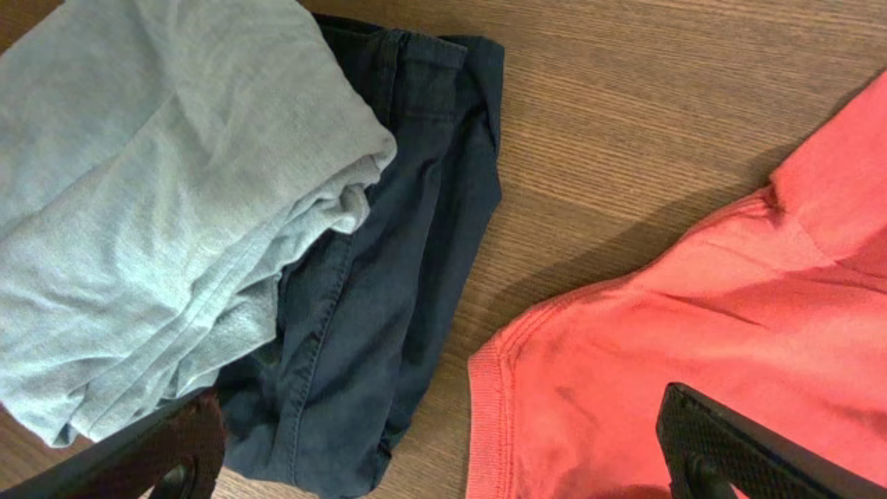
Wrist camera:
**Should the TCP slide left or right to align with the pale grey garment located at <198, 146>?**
Looks like left.

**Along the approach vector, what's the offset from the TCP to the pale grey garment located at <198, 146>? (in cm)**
10.9 centimeters along the approach axis.

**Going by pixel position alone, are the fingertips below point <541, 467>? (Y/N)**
N.

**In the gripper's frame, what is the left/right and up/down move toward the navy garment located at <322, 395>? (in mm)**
It's 56 millimeters to the left and 79 millimeters down.

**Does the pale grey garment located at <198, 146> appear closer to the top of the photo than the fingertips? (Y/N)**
Y.

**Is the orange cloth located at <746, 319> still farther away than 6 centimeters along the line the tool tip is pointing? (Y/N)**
Y

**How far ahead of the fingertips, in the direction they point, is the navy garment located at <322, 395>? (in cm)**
8.5 centimeters ahead.

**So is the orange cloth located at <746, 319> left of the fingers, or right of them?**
For the orange cloth located at <746, 319>, it's right.

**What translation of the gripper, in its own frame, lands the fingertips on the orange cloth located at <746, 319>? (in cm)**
The TCP reaches the orange cloth located at <746, 319> after a tool-frame translation of 14.3 centimeters to the right, 5.0 centimeters down and 10.6 centimeters forward.

